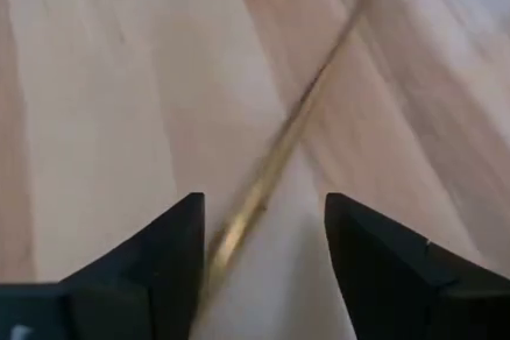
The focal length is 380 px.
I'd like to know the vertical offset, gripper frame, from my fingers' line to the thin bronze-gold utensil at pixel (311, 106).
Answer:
2.0 cm up.
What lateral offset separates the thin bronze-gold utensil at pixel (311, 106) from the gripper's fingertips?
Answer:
1.9 cm to the right.
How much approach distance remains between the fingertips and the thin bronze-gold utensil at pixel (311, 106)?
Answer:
4.2 cm.
